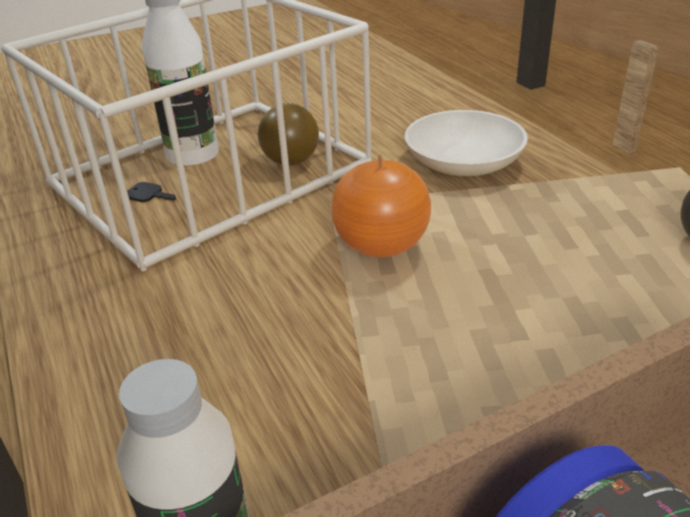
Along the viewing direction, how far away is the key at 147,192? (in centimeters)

62.1 cm.

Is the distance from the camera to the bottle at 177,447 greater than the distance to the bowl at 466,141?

no

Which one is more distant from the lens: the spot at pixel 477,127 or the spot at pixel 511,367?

Probably the spot at pixel 477,127.

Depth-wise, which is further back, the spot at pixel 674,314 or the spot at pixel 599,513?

The spot at pixel 674,314 is more distant.

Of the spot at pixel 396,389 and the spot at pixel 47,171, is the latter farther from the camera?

yes

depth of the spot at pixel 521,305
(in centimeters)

47.8 cm or so.

